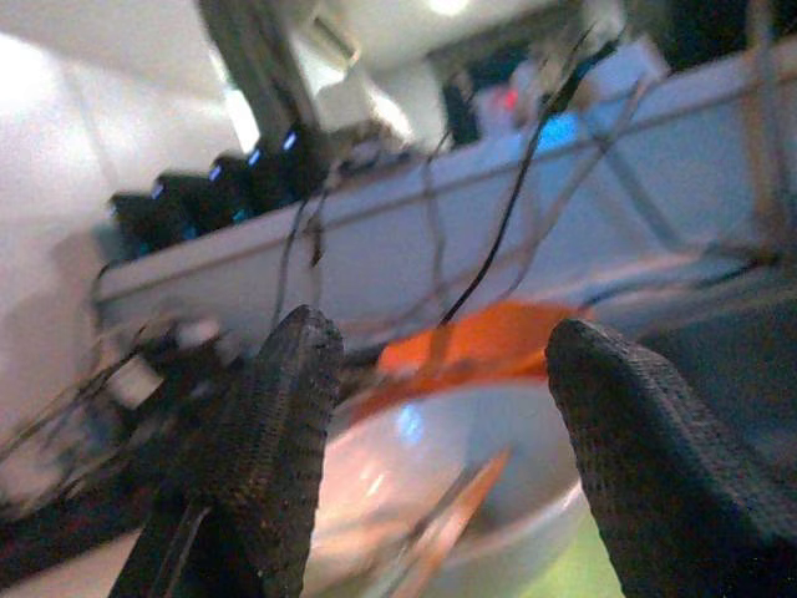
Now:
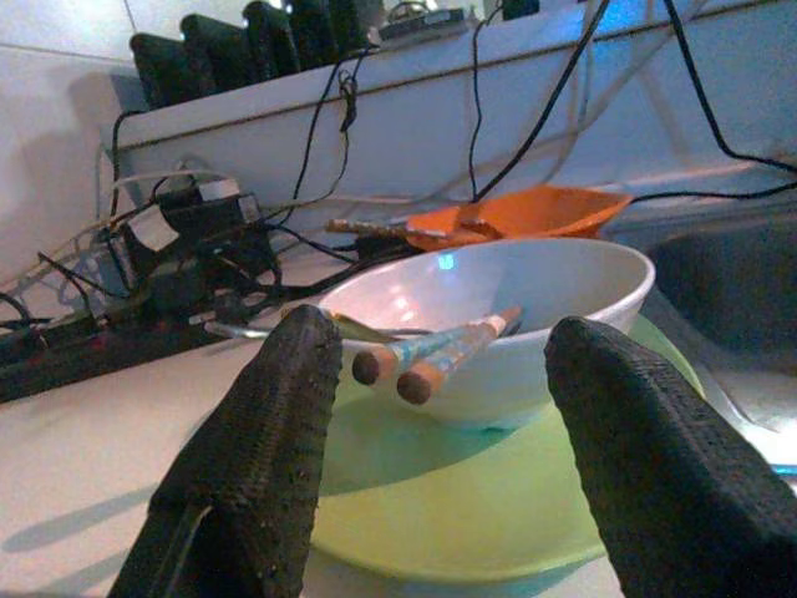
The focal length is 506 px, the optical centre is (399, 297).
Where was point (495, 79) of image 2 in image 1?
[450, 202]
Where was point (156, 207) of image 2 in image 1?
[137, 357]
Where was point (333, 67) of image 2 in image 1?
[299, 207]
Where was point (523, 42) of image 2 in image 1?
[472, 168]
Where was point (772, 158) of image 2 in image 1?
[722, 245]
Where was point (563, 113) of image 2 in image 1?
[520, 225]
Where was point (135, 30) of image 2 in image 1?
[113, 187]
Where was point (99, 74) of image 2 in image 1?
[79, 233]
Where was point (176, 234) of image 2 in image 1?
[156, 385]
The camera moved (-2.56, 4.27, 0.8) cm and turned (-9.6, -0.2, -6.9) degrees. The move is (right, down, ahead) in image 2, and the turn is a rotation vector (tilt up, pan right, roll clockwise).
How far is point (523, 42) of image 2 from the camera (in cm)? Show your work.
Match in image 1: (472, 168)
Lens distortion: small
With the camera's turn undone = (472, 168) rotated by (9.6, 0.2, 6.9) degrees = (499, 84)
Disparity in y = 84 − 42 = 42 px
Pixels from centre = 84 − 297 = -213 px
Depth = (focal length × move down − pixels from centre × move ahead) / disparity = (506 × 4.27 − (-213) × 0.8) / 42 = (2160.62 − (-170.4)) / 42 = 2331.02 / 42 = 55.5 cm
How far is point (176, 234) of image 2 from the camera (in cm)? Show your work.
Match in image 1: (156, 385)
Lens distortion: small
With the camera's turn undone = (156, 385) rotated by (9.6, 0.2, 6.9) degrees = (157, 270)
Disparity in y = 270 − 234 = 36 px
Pixels from centre = 270 − 297 = -27 px
Depth = (focal length × move down − pixels from centre × move ahead) / disparity = (506 × 4.27 − (-27) × 0.8) / 36 = (2160.62 − (-21.6)) / 36 = 2182.22 / 36 = 60.6 cm
